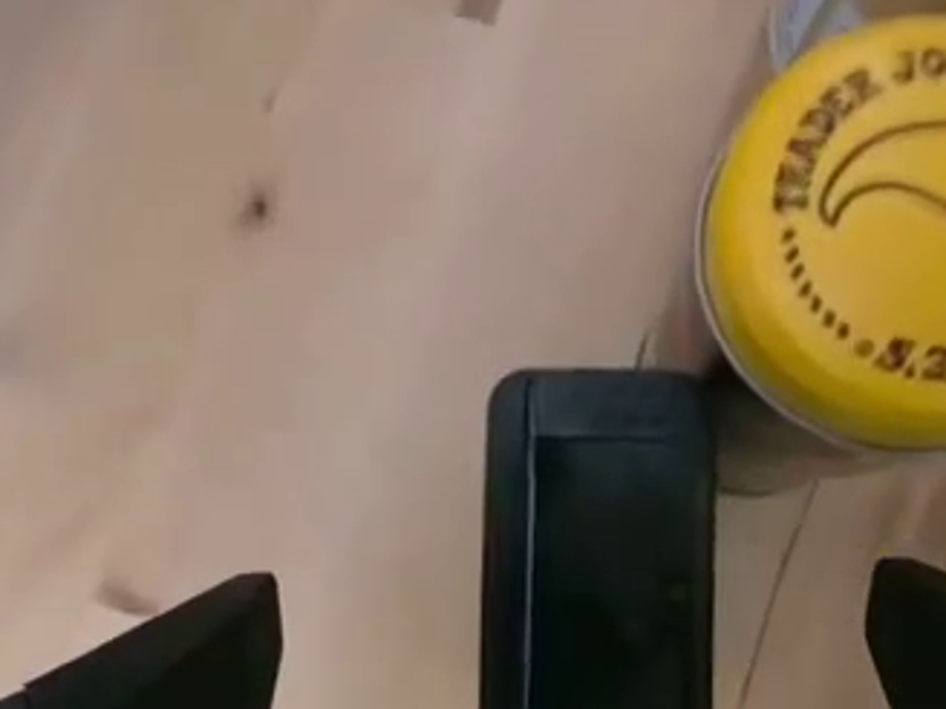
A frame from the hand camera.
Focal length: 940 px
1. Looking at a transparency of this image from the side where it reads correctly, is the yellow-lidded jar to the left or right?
Right.
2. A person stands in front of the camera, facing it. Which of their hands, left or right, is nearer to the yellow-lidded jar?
Left.
